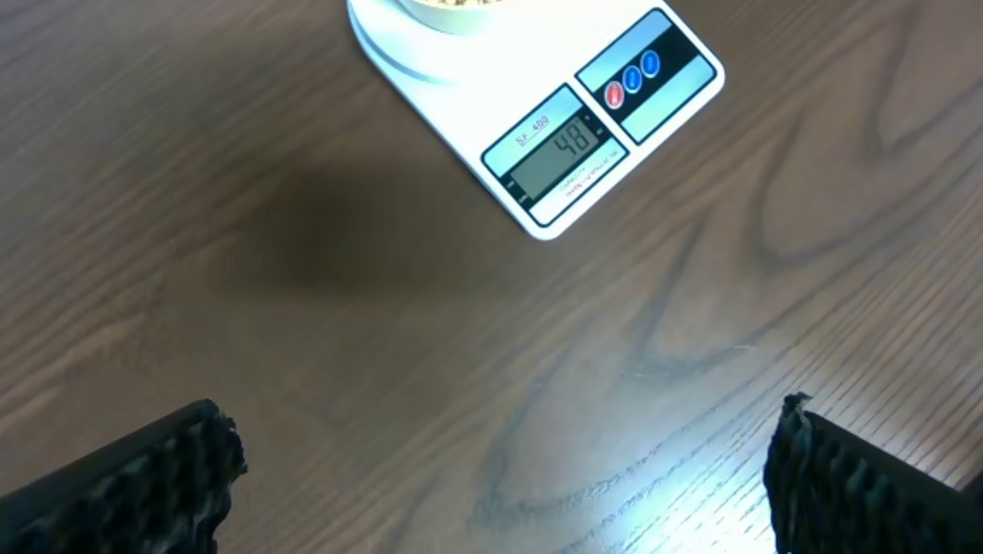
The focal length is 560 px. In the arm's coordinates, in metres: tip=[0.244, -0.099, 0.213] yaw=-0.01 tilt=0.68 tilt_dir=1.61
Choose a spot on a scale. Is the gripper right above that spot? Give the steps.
Scale: pixel (580, 140)
Going straight down, the gripper lands at: (518, 393)
Error right in the image ≈ 0.036 m
Error up in the image ≈ 0.140 m
Image right, in the arm's axes = (cos(yaw), sin(yaw)) = (cos(-0.01), sin(-0.01)) = (1.000, -0.010)
Image up, in the arm's axes = (-sin(yaw), cos(yaw)) = (0.010, 1.000)
Move = error right * image right + error up * image up = 0.036 * (1.000, -0.010) + 0.140 * (0.010, 1.000) = (0.037, 0.140) m
Target = tip + move = (0.244, -0.099) + (0.037, 0.140) = (0.281, 0.041) m
Length of the move = sqrt(0.037^2 + 0.140^2) = 0.145 m
Lined up (within 0.02 m)? 0.145 >= 0.02, so no
